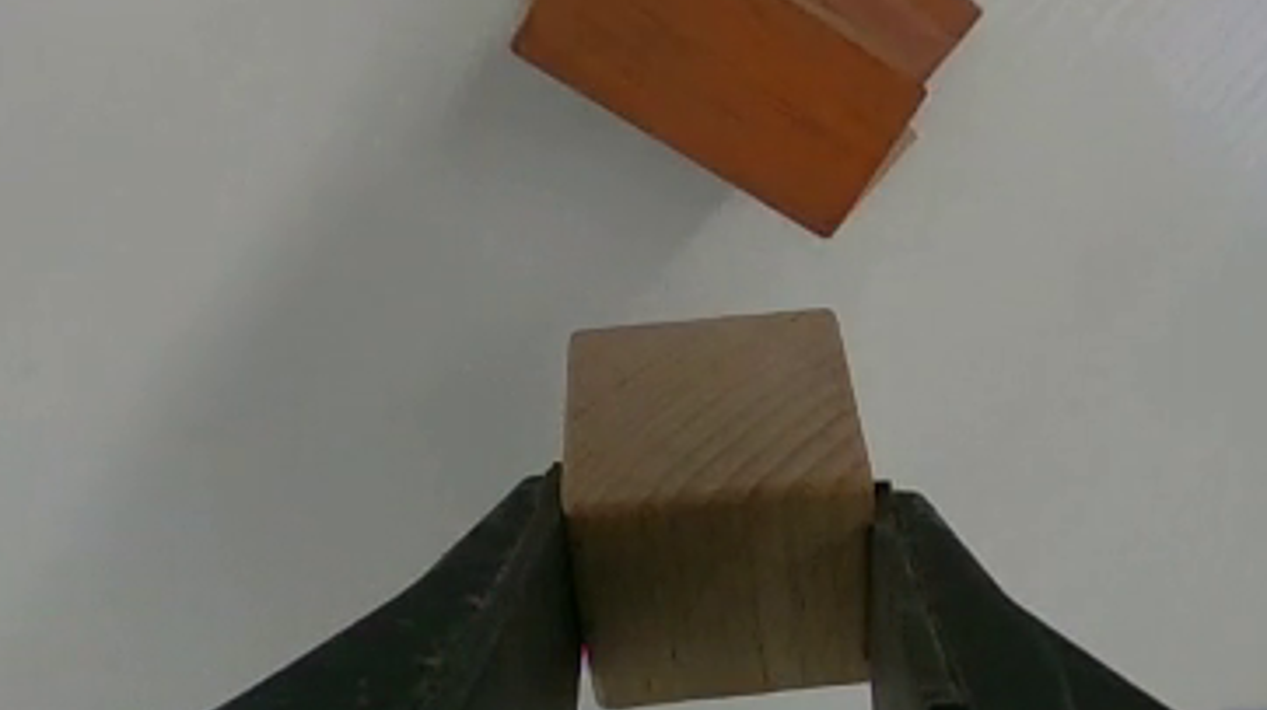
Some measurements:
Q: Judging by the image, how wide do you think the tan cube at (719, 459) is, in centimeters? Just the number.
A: 2.9
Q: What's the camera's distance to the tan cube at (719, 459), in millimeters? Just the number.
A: 135
